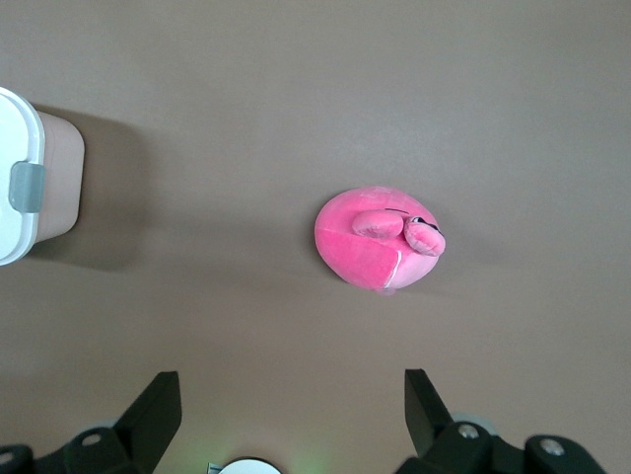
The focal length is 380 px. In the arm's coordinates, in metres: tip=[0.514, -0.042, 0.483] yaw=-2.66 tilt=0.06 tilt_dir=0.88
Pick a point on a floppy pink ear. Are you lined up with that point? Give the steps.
Floppy pink ear: at (378, 224)
Going straight down, the gripper lands at: (323, 241)
Error right in the picture ≈ 0.069 m
Error up in the picture ≈ 0.034 m
Picture right, in the arm's axes = (cos(yaw), sin(yaw)) = (cos(-2.66), sin(-2.66)) = (-0.886, -0.463)
Picture up, in the arm's axes = (-sin(yaw), cos(yaw)) = (0.463, -0.886)
Move = error right × picture right + error up × picture up = 0.069 × (-0.886, -0.463) + 0.034 × (0.463, -0.886) = (-0.045, -0.062) m
New position = tip + move = (0.514, -0.042) + (-0.045, -0.062) = (0.469, -0.104) m
Distance to move = √((-0.045)² + (-0.062)²) = 0.077 m
Lined up (within 0.02 m)? 0.077 ≥ 0.02, so no
